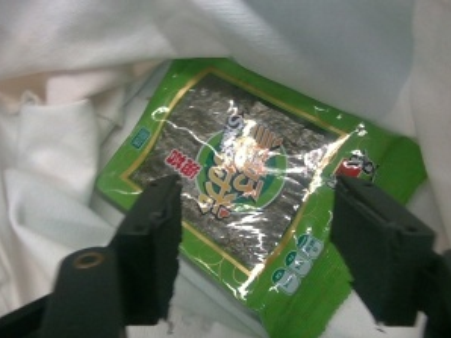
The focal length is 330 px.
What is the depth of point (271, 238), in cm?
15.5
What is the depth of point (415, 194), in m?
0.162
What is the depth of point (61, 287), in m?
0.061
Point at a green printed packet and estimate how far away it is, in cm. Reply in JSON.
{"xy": [258, 144], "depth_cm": 17.4}
